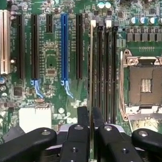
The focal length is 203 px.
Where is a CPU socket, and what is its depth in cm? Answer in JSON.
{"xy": [145, 84], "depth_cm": 28.7}
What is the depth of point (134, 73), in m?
0.285
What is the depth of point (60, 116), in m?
0.287
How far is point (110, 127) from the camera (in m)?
0.113
